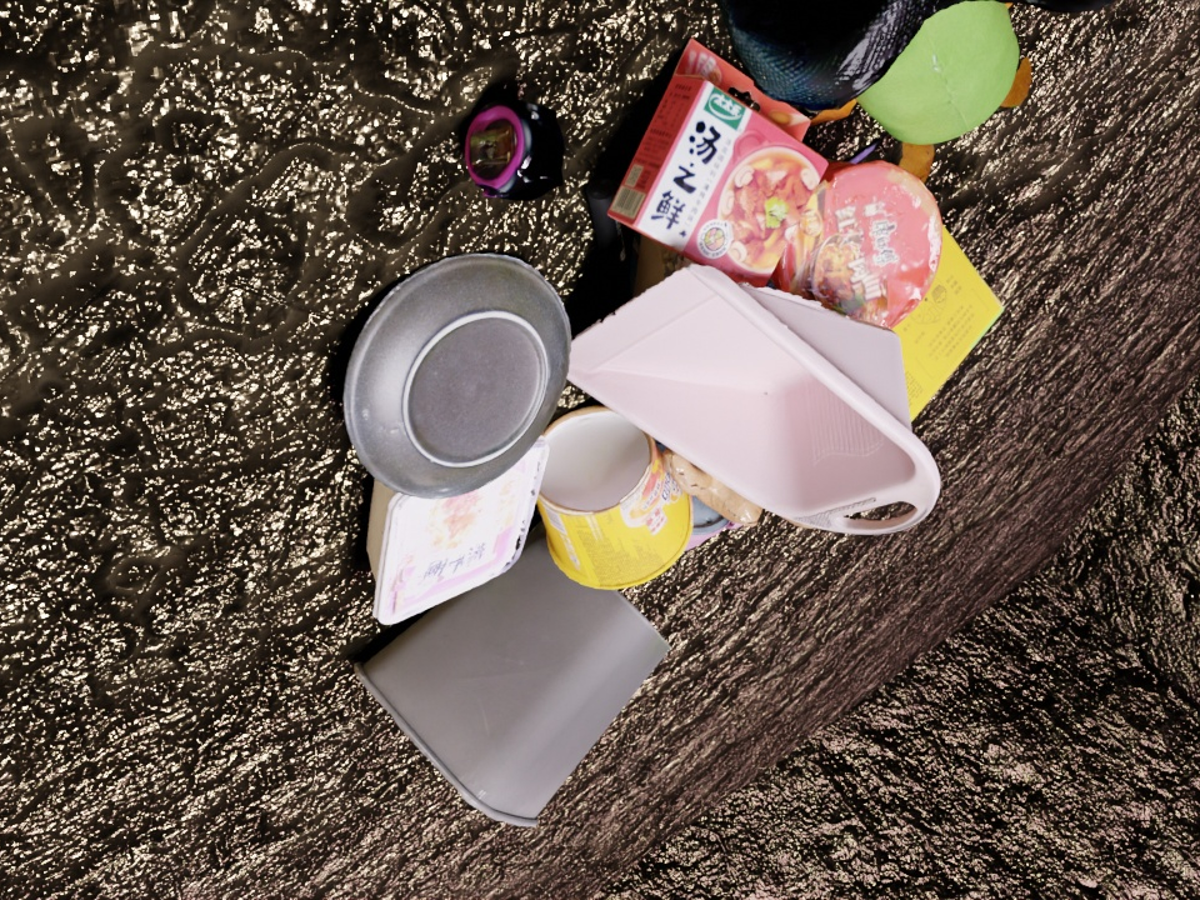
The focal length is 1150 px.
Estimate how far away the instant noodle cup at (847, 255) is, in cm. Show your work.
Edges: (897, 164), (837, 312)
Real size ≈ 12.5 cm
Apparent size = √((897 - 837)² + (312 - 164)²) = 160 px
Depth = focal length · real size / apparent size = 1150 · 12.5 / 160 = 89.8 cm
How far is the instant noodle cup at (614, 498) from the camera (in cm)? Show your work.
Edges: (605, 407), (606, 590)
Real size ≈ 15.9 cm
Apparent size = √((606 - 605)² + (590 - 407)²) = 183 px
Depth = focal length · real size / apparent size = 1150 · 15.9 / 183 = 99.9 cm
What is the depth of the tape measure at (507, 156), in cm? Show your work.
Edges: (462, 149), (564, 149)
Real size ≈ 5.9 cm
Apparent size = 564 - 462 = 102 px
Depth = focal length · real size / apparent size = 1150 · 5.9 / 102 = 66.5 cm
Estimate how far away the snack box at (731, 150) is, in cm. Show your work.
Edges: (747, 76), (637, 291)
Real size ≈ 16.0 cm
Apparent size = √((747 - 637)² + (291 - 76)²) = 242 px
Depth = focal length · real size / apparent size = 1150 · 16.0 / 242 = 76.0 cm
